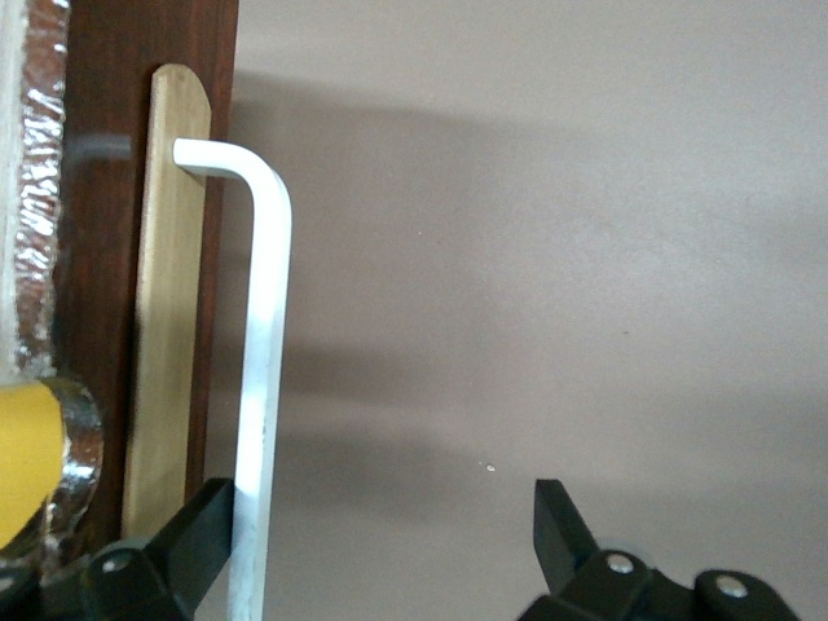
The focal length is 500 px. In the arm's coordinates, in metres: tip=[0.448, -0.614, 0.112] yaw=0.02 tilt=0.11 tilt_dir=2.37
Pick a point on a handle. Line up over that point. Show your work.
Handle: pixel (261, 337)
Where the gripper would land: (417, 423)
Offset right in the image ≈ -0.029 m
Offset up in the image ≈ 0.058 m
Image right, in the arm's axes = (cos(yaw), sin(yaw)) = (cos(0.02), sin(0.02)) = (1.000, 0.020)
Image up, in the arm's axes = (-sin(yaw), cos(yaw)) = (-0.020, 1.000)
Move = offset right × image right + offset up × image up = -0.029 × (1.000, 0.020) + 0.058 × (-0.020, 1.000) = (-0.030, 0.057) m
Target = tip + move = (0.448, -0.614) + (-0.030, 0.057) = (0.418, -0.557) m
Length of the move = √((-0.030)² + 0.057²) = 0.064 m
Already lined up (within 0.02 m)? 0.064 ≥ 0.02, so no
